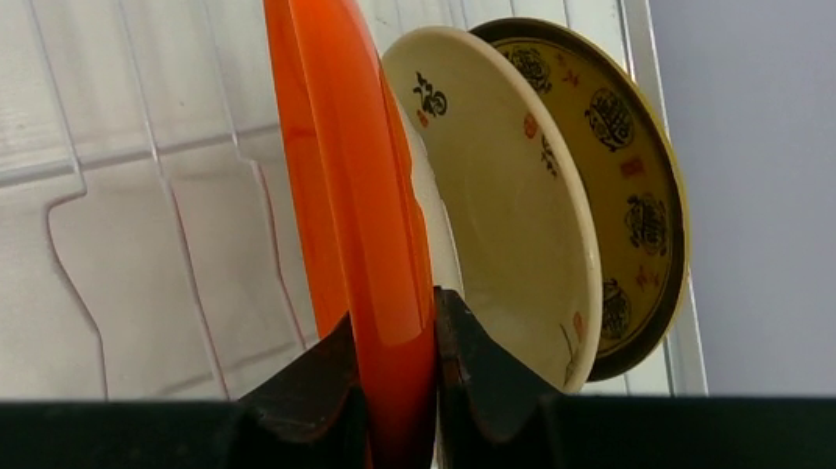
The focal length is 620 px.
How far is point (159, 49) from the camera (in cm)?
25.3
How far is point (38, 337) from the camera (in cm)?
23.1
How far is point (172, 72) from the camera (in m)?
0.26
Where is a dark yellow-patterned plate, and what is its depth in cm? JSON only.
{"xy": [618, 141], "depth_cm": 22.0}
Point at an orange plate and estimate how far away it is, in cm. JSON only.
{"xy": [361, 226], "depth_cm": 9.0}
